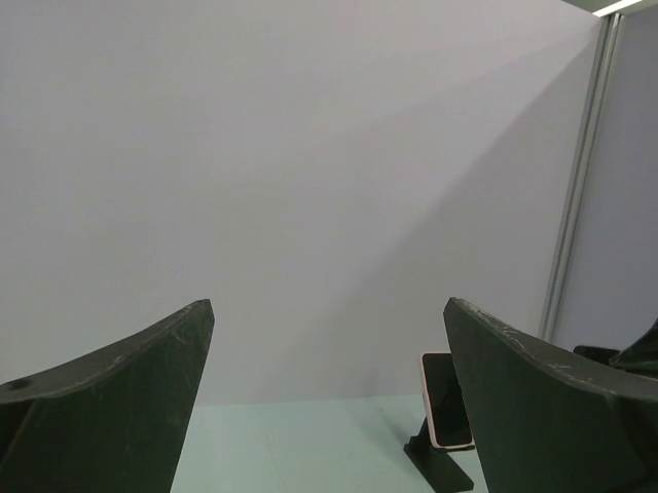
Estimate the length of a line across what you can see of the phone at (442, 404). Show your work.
True size: about 15.0 cm
Edges: (430, 353), (454, 448)
Size in pixels = sqrt((454 - 430)^2 + (448 - 353)^2) = 98 px
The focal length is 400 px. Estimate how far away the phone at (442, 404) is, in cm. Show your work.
Depth = focal length * true size / size in pixels = 400 * 15.0 / 98 = 61.2 cm
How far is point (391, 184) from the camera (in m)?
0.805
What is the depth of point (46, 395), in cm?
6.4
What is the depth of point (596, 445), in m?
0.063
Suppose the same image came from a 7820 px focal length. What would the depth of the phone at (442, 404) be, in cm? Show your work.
Depth = focal length * true size / size in pixels = 7820 * 15.0 / 98 = 1196.9 cm
